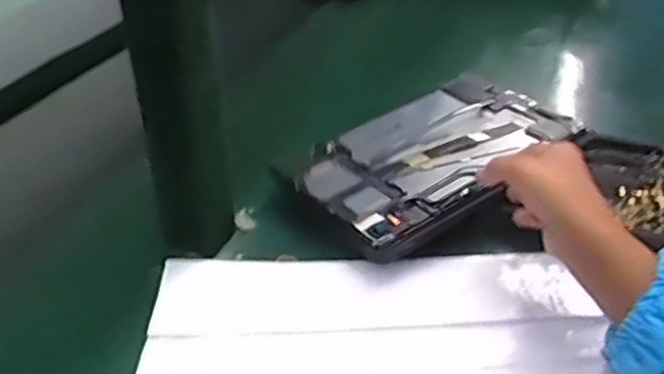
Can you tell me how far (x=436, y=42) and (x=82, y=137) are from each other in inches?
28.77

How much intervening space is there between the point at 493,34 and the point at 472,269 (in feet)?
2.70

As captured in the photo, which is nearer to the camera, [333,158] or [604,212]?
[604,212]

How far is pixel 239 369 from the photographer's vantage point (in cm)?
45.6

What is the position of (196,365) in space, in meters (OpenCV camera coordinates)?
(-0.089, 0.117, 0.458)

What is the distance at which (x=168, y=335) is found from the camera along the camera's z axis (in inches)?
18.42

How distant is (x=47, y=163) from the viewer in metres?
0.84

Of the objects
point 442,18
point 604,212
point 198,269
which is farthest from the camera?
point 442,18

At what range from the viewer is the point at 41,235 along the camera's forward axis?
83.6 centimetres

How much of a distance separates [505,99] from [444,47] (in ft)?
2.26

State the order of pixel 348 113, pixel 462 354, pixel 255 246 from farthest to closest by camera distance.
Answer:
1. pixel 348 113
2. pixel 255 246
3. pixel 462 354

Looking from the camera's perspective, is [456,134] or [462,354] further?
[456,134]

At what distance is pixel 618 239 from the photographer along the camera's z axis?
39.8 centimetres

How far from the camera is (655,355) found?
0.37 m

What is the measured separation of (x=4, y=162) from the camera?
33.07 inches

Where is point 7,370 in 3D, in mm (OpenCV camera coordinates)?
(-361, 205, 783)

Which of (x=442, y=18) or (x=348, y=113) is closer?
(x=442, y=18)

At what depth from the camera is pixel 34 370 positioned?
0.79 meters

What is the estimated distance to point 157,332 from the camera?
1.536 ft

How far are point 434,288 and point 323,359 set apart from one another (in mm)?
105

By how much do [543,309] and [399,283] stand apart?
10.4cm

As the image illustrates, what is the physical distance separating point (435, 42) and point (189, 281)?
0.95 metres

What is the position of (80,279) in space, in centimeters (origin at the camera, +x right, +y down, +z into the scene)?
(-29.6, 10.9, 82.6)
